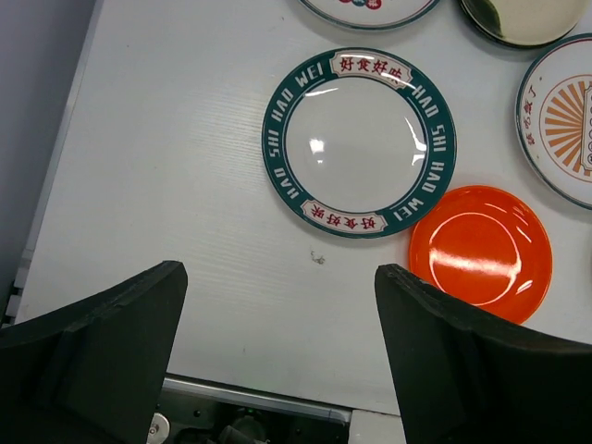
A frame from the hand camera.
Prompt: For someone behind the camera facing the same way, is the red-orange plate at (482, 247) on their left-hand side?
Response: no

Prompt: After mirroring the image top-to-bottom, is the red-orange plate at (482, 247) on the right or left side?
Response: right

